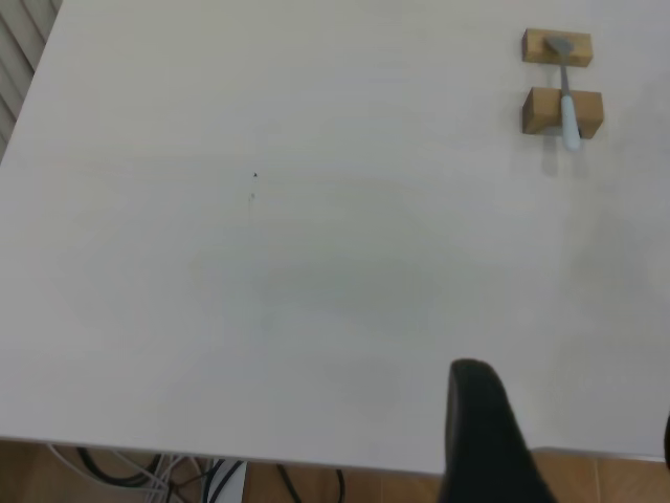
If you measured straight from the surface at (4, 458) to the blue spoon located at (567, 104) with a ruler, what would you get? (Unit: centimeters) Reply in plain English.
Looks like 134.8 cm.
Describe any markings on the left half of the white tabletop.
There are a few tiny dark specks on the otherwise plain white surface.
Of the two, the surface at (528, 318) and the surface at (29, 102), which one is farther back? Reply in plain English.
The surface at (29, 102) sits farther back.
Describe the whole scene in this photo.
A mostly bare white tabletop is seen from above, with a small utensil that has a grey head and a pale blue handle resting across two wooden blocks near the top right. A dark, blurry gripper finger reaches in from the bottom. Cables and a brown floor show below the table's near edge.
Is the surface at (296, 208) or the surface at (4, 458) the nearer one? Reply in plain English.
The surface at (296, 208), it seems.
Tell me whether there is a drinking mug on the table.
No, there isn't one.
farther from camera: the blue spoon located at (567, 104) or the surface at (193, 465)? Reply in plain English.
That would be the surface at (193, 465).
